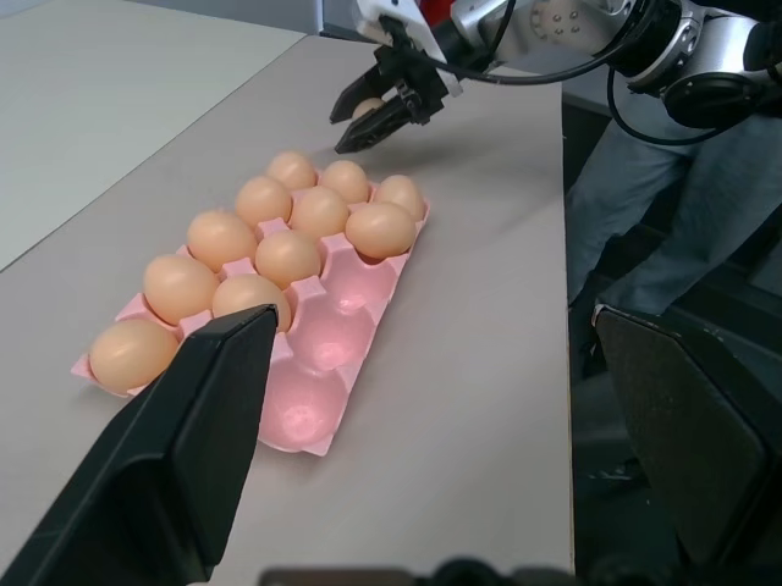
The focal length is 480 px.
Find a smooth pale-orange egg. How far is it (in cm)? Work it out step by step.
Pixel: (381, 231)
Endpoints: (346, 231), (414, 231)
Apparent size = 414 - 346 = 68 px
True size ≈ 4.6 cm
Depth = focal length * true size / apparent size = 480 * 4.6 / 68 = 32.5 cm
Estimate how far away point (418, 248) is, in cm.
36.7
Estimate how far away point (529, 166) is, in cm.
46.5
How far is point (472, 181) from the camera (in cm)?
43.9
